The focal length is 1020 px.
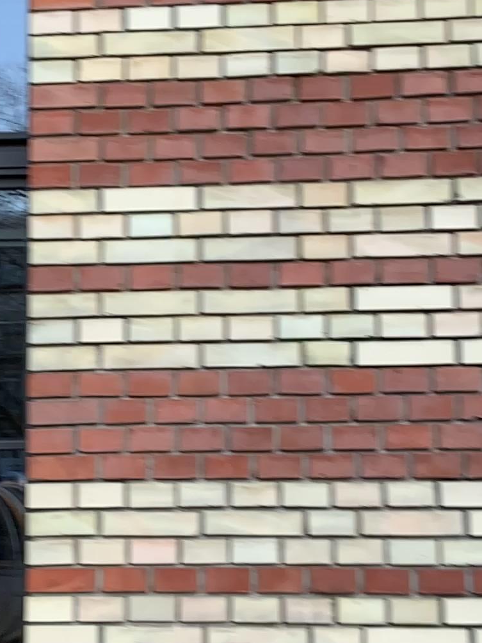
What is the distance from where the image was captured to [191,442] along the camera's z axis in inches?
102

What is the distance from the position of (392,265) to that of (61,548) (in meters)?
1.12

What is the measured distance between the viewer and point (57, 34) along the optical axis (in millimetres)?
2755

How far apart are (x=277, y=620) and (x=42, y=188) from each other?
1.27 m

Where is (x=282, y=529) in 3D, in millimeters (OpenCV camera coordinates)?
(105, 523, 2548)

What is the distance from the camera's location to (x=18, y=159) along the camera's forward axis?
9.76 feet

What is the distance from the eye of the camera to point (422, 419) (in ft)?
8.51

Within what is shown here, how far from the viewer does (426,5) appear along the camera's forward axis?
2765mm

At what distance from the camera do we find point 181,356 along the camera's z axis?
2.62m

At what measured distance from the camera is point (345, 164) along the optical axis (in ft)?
8.85

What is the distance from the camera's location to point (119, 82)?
8.99 ft

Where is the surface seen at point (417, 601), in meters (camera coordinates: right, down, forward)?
(0.44, 0.69, 2.51)

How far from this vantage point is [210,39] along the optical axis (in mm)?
2758

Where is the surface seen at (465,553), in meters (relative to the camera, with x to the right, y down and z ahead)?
(0.56, 0.58, 2.53)
